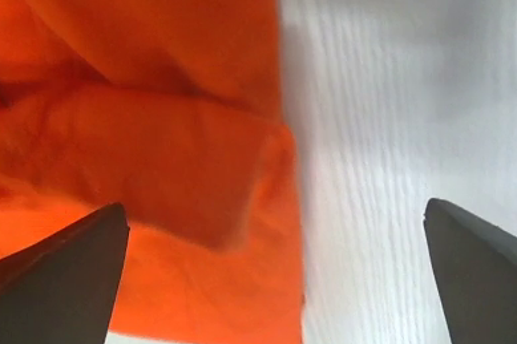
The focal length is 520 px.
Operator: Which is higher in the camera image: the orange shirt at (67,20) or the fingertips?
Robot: The orange shirt at (67,20).
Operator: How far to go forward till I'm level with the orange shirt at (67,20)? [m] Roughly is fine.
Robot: 0.04 m.
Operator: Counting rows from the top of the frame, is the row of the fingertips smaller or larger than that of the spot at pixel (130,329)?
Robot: Smaller.
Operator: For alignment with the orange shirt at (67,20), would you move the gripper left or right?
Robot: Left.
